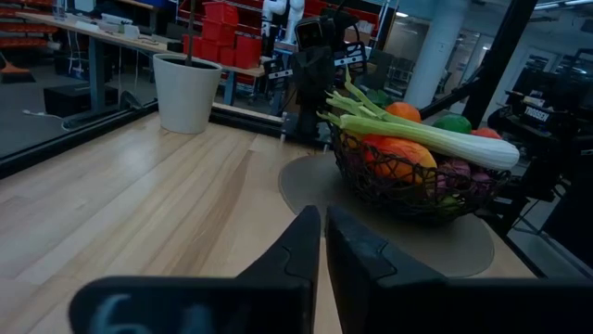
The spot at 414,276 is less than 3.7 cm from camera, true? True or false?
Answer: false
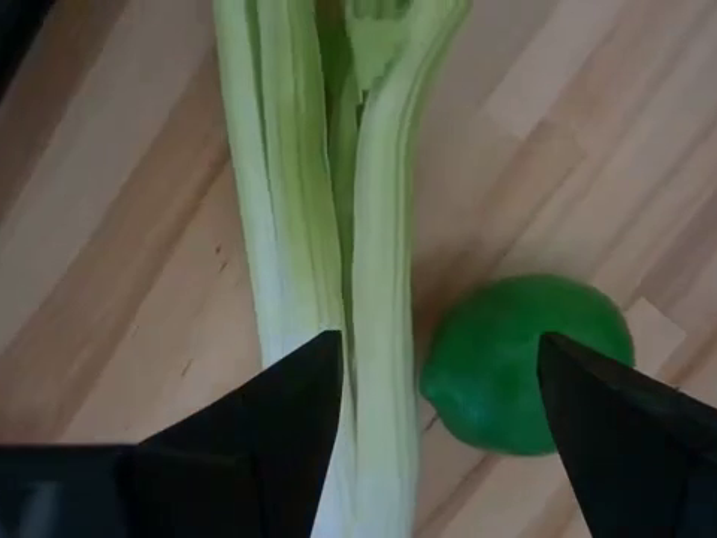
The spot at 250,73 is less than 8 cm from camera, true? True or false?
Answer: false
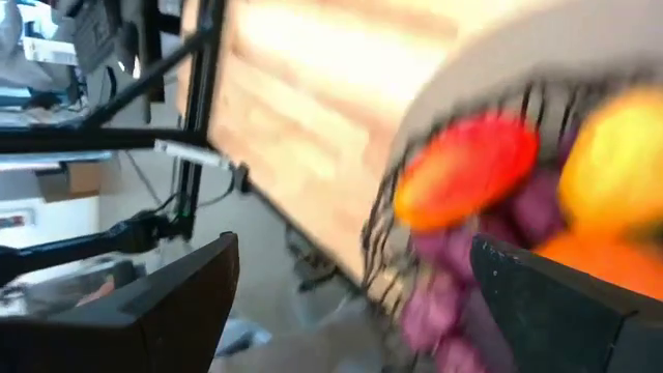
The spot at 386,105 is less than 20 cm from camera, true? True or false?
Answer: false
